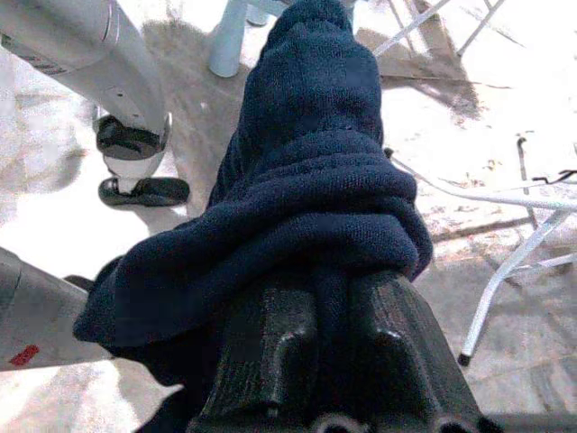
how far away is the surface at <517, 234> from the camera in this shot Depth: 40.4in.
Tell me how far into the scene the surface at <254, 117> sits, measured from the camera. Estimated at 4.0in.
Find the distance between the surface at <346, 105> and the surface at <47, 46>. 11.2in
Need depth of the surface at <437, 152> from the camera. Close to 40.8in.
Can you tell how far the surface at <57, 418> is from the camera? It's about 24.3in away.
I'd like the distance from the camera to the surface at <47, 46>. It's 10.9in away.
